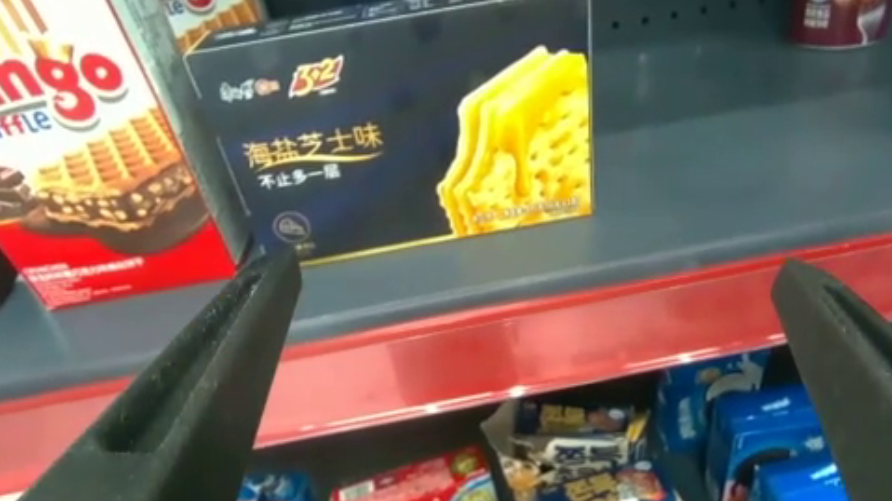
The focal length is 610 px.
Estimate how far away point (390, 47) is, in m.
0.230
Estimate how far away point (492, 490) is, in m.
0.544
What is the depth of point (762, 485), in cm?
47.6
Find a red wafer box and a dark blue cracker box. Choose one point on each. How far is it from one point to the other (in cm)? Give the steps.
Red wafer box: pixel (60, 135), depth ≈ 23.8 cm
Dark blue cracker box: pixel (397, 127), depth ≈ 25.0 cm
Gap in the image plane ≈ 13.2 cm
Depth gap = 25.0 − 23.8 = 1.2 cm
Distance = √(gap in the image plane² + depth gap²) = √(13.2² + 1.2²) = 13.3 cm
